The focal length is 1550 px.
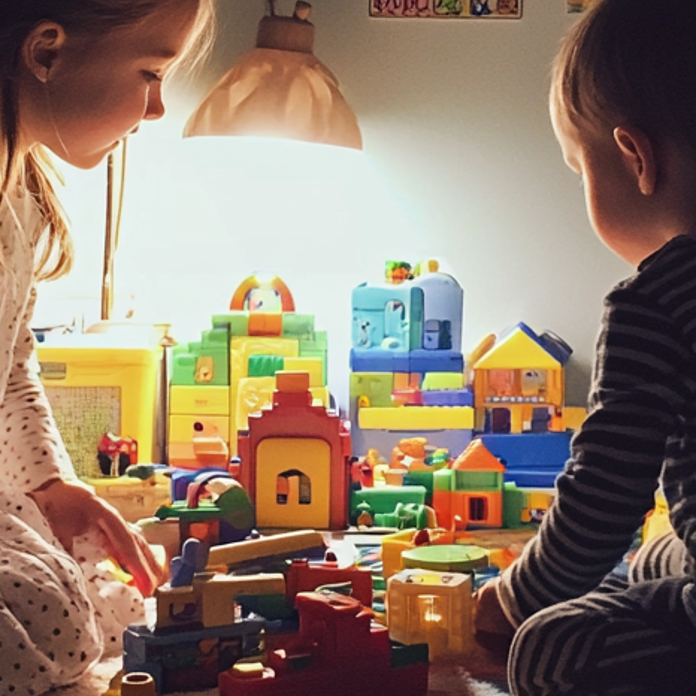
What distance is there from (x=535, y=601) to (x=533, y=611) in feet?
0.06

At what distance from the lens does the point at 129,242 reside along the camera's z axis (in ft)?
6.97

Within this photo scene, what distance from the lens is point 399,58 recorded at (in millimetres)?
2094

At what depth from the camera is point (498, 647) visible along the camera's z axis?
117 centimetres

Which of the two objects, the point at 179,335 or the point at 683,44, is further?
the point at 179,335

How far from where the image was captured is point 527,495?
1.76 m

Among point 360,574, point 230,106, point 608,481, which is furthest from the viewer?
point 230,106

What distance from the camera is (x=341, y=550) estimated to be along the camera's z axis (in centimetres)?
152

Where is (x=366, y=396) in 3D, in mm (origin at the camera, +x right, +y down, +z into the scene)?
(22, 58, 1907)

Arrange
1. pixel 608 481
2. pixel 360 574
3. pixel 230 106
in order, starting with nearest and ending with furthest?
pixel 608 481
pixel 360 574
pixel 230 106

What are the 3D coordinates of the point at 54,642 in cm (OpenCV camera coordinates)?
(-20, 20, 108)

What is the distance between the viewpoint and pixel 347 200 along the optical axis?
212 centimetres

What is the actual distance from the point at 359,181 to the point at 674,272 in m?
1.21

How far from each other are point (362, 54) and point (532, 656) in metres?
1.25

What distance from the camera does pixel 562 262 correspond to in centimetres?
212

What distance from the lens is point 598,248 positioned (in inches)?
83.2

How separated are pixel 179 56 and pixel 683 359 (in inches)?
18.7

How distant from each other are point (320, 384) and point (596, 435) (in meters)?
0.97

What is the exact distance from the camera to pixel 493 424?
6.11 feet

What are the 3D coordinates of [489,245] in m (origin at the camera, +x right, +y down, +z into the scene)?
(0.19, -0.14, 2.12)

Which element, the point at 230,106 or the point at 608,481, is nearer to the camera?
the point at 608,481

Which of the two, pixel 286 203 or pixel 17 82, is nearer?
pixel 17 82

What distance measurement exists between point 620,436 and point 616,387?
29 mm
